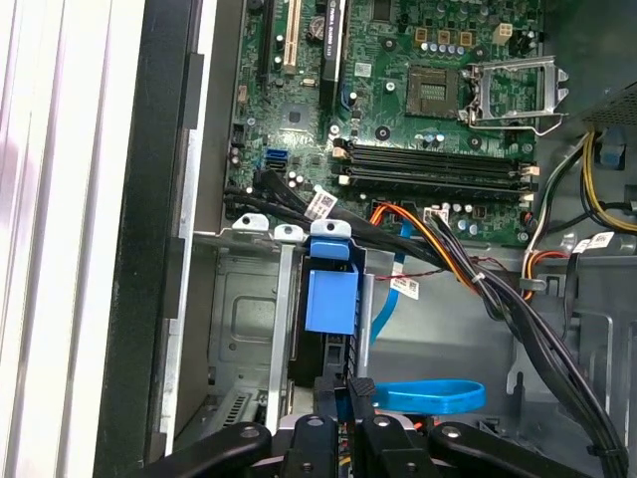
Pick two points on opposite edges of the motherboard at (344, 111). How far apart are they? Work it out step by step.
Physical size ≈ 23.9 cm
Opposite edges: (234, 105), (535, 123)
Size in pixels = √((535 − 234)² + (123 − 105)²) = 302 px
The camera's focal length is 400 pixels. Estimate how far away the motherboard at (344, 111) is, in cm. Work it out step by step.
Depth = focal length × physical size ÷ size in pixels = 400 × 23.9 ÷ 302 = 31.7 cm
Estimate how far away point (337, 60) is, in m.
0.249
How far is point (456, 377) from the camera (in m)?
0.325
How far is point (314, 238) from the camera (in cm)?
16.9
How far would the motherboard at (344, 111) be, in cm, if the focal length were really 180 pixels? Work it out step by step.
Depth = focal length × physical size ÷ size in pixels = 180 × 23.9 ÷ 302 = 14.2 cm
